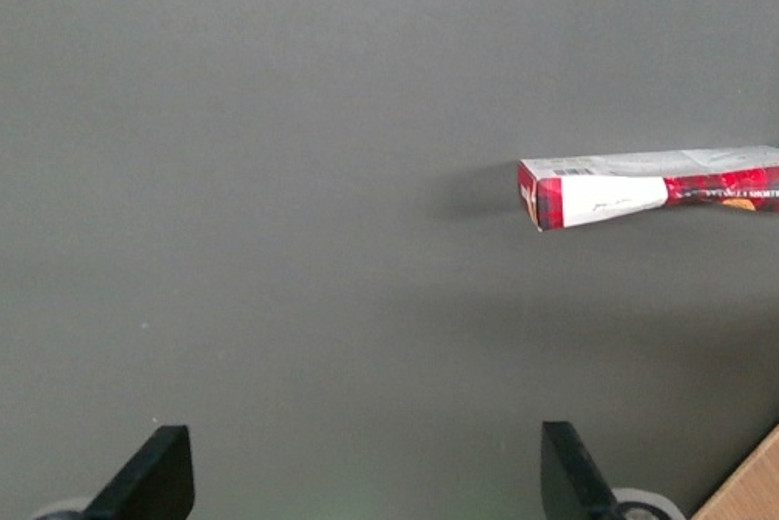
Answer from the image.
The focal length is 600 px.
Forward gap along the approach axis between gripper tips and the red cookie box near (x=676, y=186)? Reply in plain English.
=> The axial distance from the jaws to the red cookie box near (x=676, y=186) is 27.1 cm.
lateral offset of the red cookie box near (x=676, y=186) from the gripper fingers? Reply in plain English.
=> The arm's lateral step to align the jaws with the red cookie box near (x=676, y=186) is 20.5 cm right.
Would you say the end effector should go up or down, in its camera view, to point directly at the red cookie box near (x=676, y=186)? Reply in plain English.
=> Aiming the end effector at the red cookie box near (x=676, y=186) requires, in the camera image, a move up.
